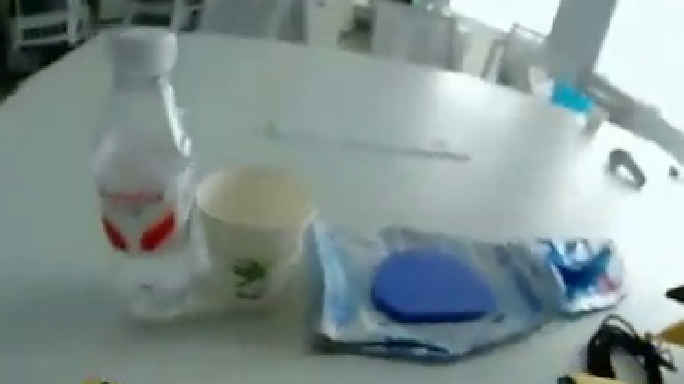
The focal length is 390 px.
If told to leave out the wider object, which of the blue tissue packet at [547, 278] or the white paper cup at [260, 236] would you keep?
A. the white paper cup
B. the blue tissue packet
A. the white paper cup
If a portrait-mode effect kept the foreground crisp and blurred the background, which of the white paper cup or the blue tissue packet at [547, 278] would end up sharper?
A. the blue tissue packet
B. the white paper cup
B. the white paper cup
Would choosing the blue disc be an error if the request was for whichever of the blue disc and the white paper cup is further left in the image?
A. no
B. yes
B. yes
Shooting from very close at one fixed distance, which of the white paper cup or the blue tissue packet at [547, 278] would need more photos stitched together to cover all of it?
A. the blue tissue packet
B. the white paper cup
A. the blue tissue packet
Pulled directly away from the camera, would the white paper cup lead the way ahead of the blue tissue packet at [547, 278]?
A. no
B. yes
A. no
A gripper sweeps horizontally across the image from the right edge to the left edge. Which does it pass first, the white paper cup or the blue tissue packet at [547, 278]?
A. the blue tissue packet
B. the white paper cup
A. the blue tissue packet
